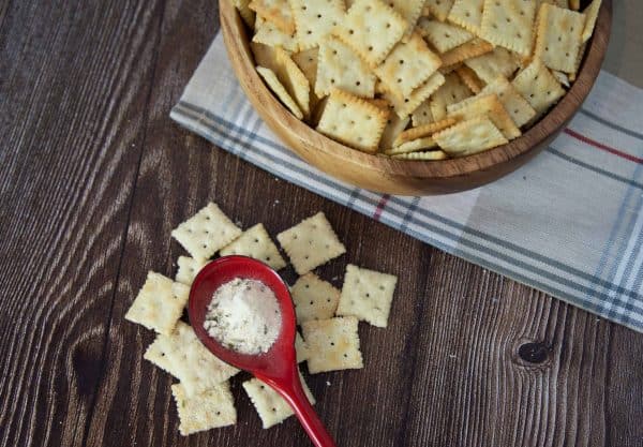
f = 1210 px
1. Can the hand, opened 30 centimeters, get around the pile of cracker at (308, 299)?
yes
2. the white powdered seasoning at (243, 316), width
3.6 centimeters
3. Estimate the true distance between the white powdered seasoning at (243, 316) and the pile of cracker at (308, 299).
3.9 centimeters
